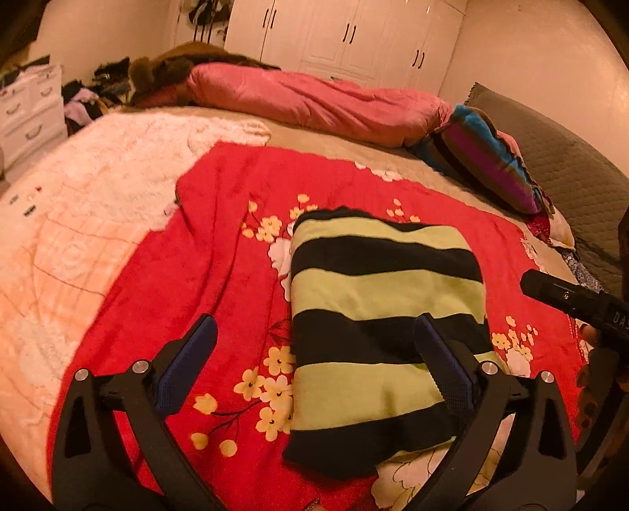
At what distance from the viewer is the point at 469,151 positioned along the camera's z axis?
603mm

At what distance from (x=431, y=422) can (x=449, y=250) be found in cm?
16.2

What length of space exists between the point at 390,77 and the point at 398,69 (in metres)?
0.134

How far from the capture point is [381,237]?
0.221 metres

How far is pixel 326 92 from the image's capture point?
66.7 cm

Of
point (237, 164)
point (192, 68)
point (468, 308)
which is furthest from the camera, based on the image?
point (192, 68)

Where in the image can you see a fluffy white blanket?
[90,220]

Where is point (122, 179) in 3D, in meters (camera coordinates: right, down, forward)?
(-0.327, -0.120, 0.303)

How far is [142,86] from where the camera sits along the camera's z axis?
0.565m

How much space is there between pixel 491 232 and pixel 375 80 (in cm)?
235.2

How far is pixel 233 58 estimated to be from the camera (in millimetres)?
719

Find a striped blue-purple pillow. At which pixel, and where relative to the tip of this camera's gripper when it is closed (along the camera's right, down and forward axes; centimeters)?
[484,157], offset (53.7, -32.8, 45.7)

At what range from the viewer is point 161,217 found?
10.43 inches

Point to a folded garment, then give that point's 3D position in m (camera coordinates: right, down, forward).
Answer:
(376,314), at (0.047, 0.049, 0.175)

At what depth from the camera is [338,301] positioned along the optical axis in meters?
0.177

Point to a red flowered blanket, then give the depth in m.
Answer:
(219, 274), 0.225 m

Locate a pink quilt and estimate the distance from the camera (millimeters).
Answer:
(314, 101), 643 millimeters

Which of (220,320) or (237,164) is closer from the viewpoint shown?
(220,320)

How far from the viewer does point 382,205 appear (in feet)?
1.313

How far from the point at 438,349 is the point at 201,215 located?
0.269 m

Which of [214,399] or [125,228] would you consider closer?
[214,399]

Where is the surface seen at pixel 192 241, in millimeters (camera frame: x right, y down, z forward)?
(-136, -10, 245)
